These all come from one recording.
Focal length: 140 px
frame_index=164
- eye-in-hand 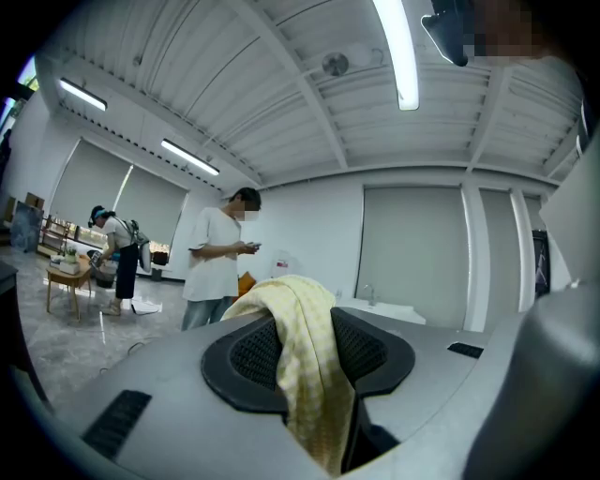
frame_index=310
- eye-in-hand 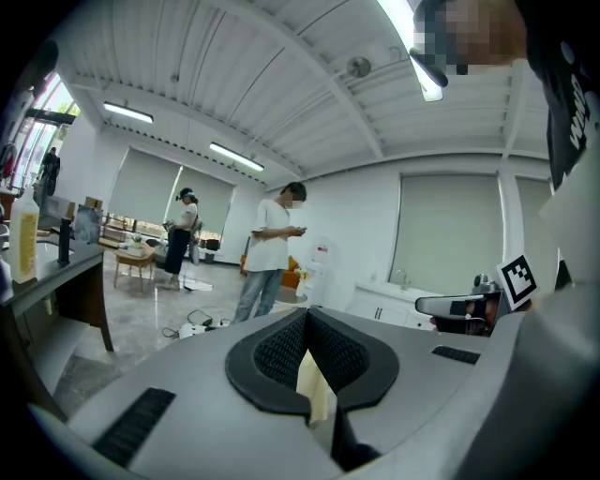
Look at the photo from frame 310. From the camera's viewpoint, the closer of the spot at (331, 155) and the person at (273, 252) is the person at (273, 252).
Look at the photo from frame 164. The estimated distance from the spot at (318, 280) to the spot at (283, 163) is 2.1 metres.
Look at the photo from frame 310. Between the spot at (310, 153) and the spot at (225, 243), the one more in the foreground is the spot at (310, 153).
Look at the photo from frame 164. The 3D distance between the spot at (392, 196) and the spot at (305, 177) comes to 1.5 metres.
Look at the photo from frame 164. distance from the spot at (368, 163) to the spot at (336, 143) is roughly 0.6 metres
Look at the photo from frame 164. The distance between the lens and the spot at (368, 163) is 1.8 metres.
